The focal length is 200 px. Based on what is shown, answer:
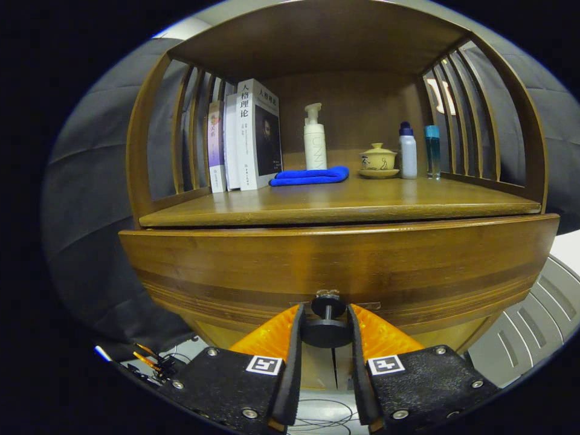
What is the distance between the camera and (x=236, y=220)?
173mm

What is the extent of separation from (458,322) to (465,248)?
10.3 centimetres

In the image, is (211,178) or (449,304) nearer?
(449,304)

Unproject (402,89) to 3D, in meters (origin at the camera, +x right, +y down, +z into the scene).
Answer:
(0.275, -0.409, 0.356)

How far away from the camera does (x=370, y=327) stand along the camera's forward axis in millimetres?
90

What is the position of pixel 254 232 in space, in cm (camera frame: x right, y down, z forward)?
(-2.6, 1.2, 14.0)

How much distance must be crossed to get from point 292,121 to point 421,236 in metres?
0.480

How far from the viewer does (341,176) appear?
13.19 inches

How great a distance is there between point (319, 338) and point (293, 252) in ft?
0.220

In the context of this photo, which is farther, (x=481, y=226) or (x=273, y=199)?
(x=273, y=199)

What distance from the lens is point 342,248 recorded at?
0.122 meters

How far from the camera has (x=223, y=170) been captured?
38.9 cm

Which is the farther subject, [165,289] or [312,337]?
[165,289]

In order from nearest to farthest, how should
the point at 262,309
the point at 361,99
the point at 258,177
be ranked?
the point at 262,309, the point at 258,177, the point at 361,99

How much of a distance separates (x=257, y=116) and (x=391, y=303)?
0.399 meters

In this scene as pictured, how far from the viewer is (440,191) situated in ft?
0.603

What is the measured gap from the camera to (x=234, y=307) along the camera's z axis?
161 millimetres

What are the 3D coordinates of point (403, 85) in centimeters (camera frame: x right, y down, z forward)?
(27.9, -42.4, 35.0)

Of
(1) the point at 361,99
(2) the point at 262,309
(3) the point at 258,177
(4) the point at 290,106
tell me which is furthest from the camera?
(4) the point at 290,106

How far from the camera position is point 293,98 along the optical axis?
0.444 m

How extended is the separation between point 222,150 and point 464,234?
0.420 m

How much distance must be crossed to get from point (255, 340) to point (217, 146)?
0.394 meters

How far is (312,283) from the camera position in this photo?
134 millimetres
